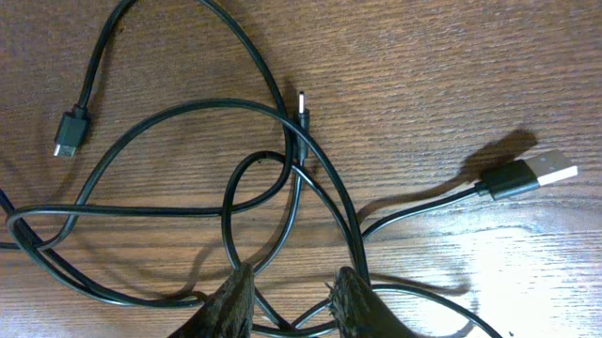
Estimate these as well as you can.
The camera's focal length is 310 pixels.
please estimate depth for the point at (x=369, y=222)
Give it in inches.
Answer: From the lens, the point at (x=369, y=222) is about 5.6 inches away.
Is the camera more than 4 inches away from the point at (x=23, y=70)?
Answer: Yes.
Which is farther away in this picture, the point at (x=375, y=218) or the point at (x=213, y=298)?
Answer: Of the point at (x=375, y=218) and the point at (x=213, y=298), the one sitting further away is the point at (x=375, y=218).
